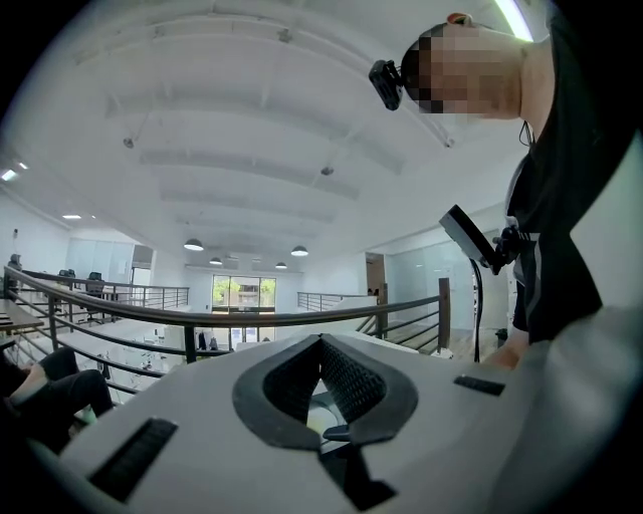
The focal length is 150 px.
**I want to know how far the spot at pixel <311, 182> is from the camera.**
364.2 cm

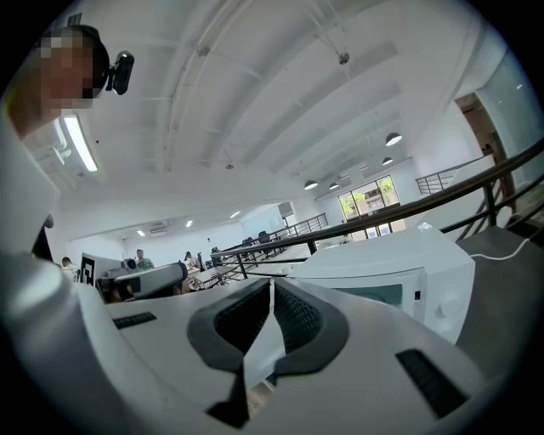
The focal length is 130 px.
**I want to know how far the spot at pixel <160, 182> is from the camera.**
278.9 cm

